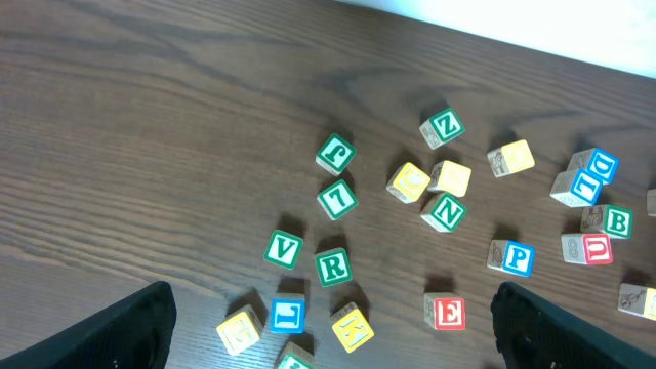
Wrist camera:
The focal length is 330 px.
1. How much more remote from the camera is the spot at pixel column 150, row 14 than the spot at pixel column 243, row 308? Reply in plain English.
Something like 0.061 metres.
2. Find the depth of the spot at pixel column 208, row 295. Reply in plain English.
0.336 metres from the camera.
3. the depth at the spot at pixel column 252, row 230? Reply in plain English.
I'd estimate 0.348 metres.
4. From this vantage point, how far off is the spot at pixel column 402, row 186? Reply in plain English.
Somewhere near 0.335 metres.
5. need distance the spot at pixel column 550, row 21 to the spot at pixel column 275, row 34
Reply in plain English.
About 0.304 metres apart.
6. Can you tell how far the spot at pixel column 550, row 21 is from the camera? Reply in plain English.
The depth is 0.358 metres.
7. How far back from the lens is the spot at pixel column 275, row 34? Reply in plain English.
0.381 metres from the camera.
